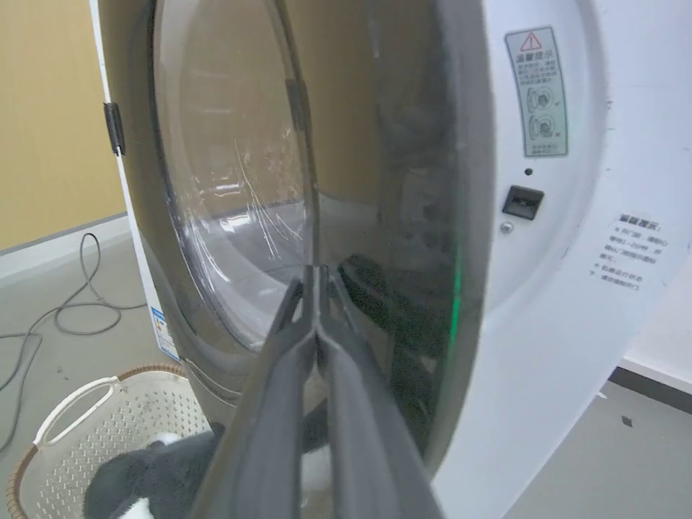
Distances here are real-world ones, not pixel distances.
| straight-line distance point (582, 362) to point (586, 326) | 0.032 m. |
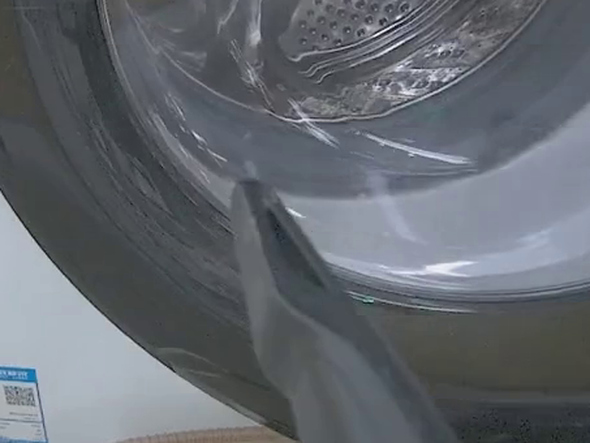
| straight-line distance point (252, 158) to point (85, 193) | 0.116 m. |
